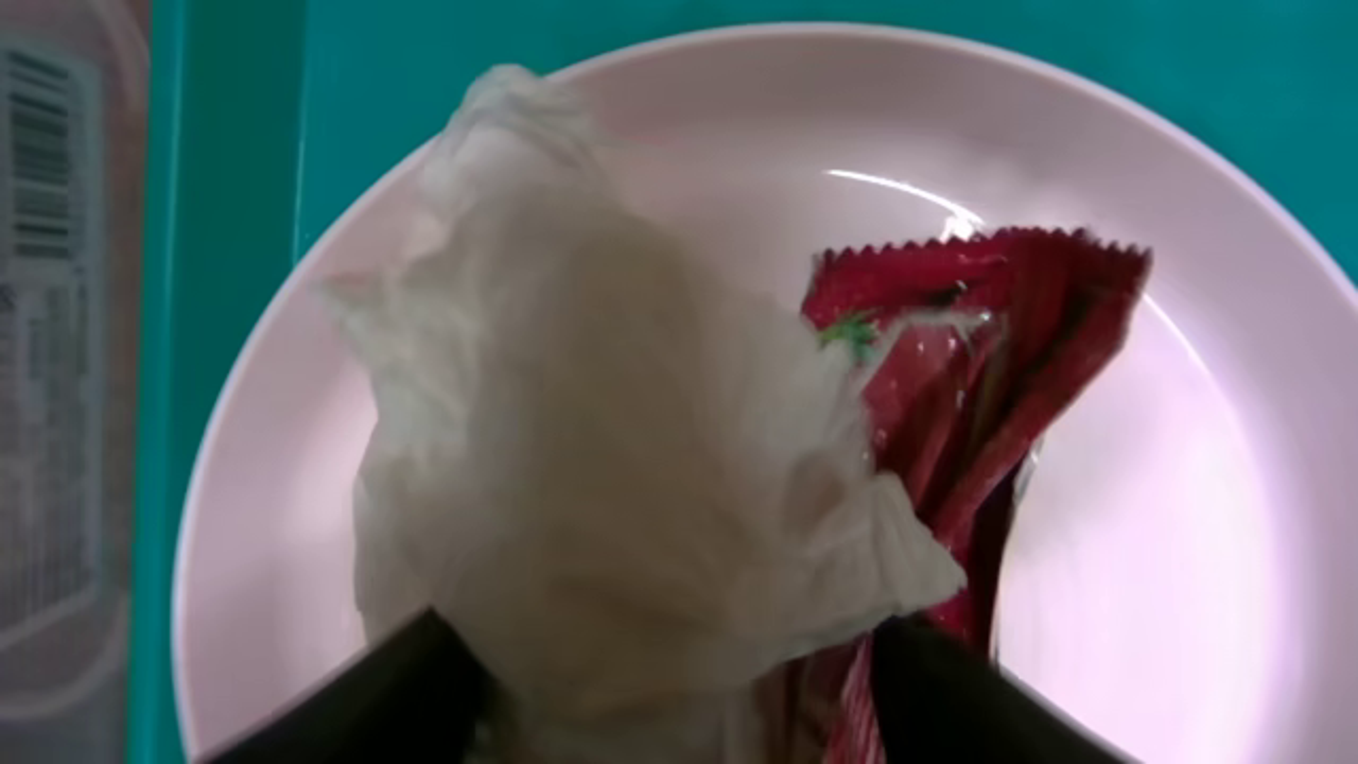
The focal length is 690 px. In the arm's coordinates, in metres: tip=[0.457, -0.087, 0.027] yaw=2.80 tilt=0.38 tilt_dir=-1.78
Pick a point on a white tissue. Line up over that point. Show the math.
White tissue: at (624, 501)
Spot straight below the gripper: (674, 628)
Error right in the image ≈ -0.005 m
Error up in the image ≈ 0.020 m
Image right, in the arm's axes = (cos(yaw), sin(yaw)) = (cos(2.80), sin(2.80)) = (-0.942, 0.335)
Image up, in the arm's axes = (-sin(yaw), cos(yaw)) = (-0.335, -0.942)
Move = error right · image right + error up · image up = -0.005 · (-0.942, 0.335) + 0.020 · (-0.335, -0.942) = (-0.002, -0.021) m
Target = tip + move = (0.457, -0.087) + (-0.002, -0.021) = (0.455, -0.108) m
Distance to move = √((-0.002)² + (-0.021)²) = 0.021 m
Lined up to begin with (within 0.02 m)? 0.021 ≥ 0.02, so no
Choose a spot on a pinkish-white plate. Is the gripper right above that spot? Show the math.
Pinkish-white plate: at (822, 136)
Spot straight below the gripper: (674, 628)
Error right in the image ≈ 0.021 m
Error up in the image ≈ 0.069 m
Image right, in the arm's axes = (cos(yaw), sin(yaw)) = (cos(2.80), sin(2.80)) = (-0.942, 0.335)
Image up, in the arm's axes = (-sin(yaw), cos(yaw)) = (-0.335, -0.942)
Move = error right · image right + error up · image up = 0.021 · (-0.942, 0.335) + 0.069 · (-0.335, -0.942) = (-0.043, -0.058) m
Target = tip + move = (0.457, -0.087) + (-0.043, -0.058) = (0.414, -0.145) m
Distance to move = √((-0.043)² + (-0.058)²) = 0.072 m
Lined up (within 0.02 m)? 0.072 ≥ 0.02, so no
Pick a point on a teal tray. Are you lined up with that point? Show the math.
Teal tray: at (304, 88)
Spot straight below the gripper: (674, 628)
Error right in the image ≈ -0.068 m
Error up in the image ≈ 0.083 m
Image right, in the arm's axes = (cos(yaw), sin(yaw)) = (cos(2.80), sin(2.80)) = (-0.942, 0.335)
Image up, in the arm's axes = (-sin(yaw), cos(yaw)) = (-0.335, -0.942)
Move = error right · image right + error up · image up = -0.068 · (-0.942, 0.335) + 0.083 · (-0.335, -0.942) = (0.036, -0.101) m
Target = tip + move = (0.457, -0.087) + (0.036, -0.101) = (0.493, -0.188) m
Distance to move = √(0.036² + (-0.101)²) = 0.107 m
Lined up (within 0.02 m)? 0.107 ≥ 0.02, so no
